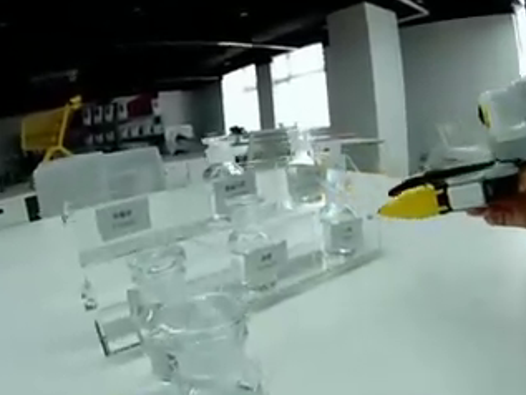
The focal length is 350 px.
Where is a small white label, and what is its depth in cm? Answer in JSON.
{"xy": [264, 259], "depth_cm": 33.0}
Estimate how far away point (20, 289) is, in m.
0.397
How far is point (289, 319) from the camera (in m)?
0.297
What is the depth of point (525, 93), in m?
0.217
